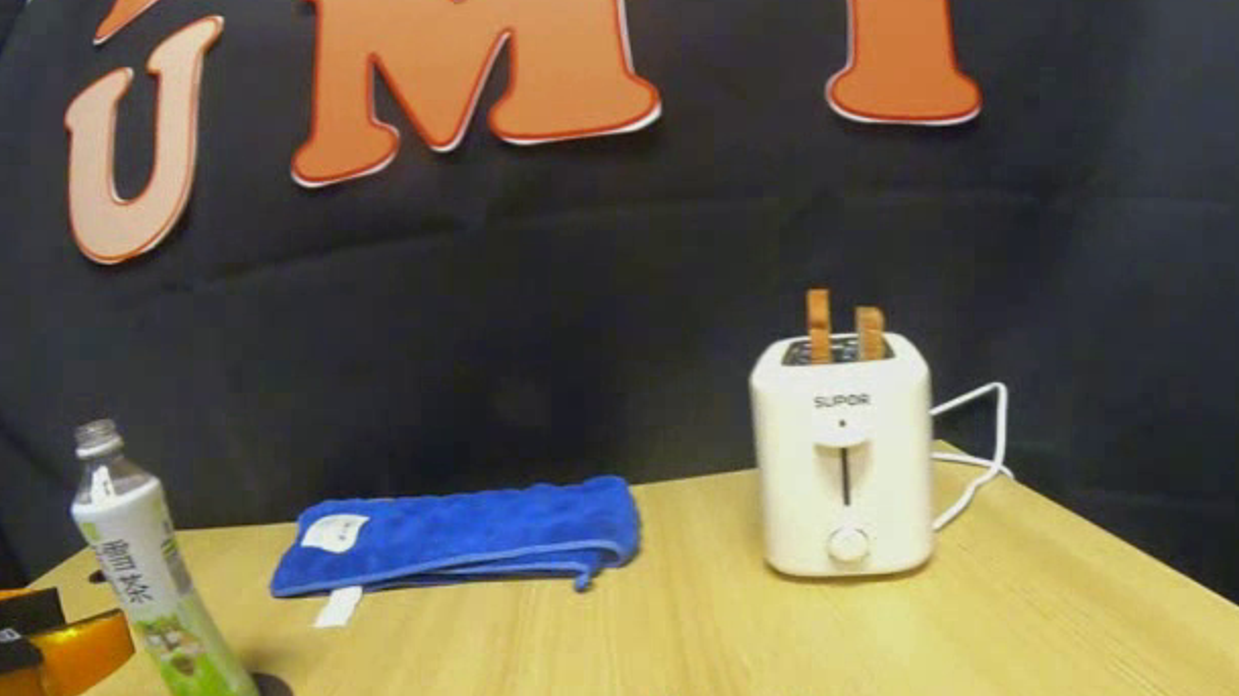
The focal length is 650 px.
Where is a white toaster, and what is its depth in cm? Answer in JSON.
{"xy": [837, 412], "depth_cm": 42.9}
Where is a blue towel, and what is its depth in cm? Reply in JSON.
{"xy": [546, 528], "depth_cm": 55.9}
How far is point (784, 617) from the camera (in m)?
0.43
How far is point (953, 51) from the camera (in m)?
0.55
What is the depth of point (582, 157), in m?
0.58
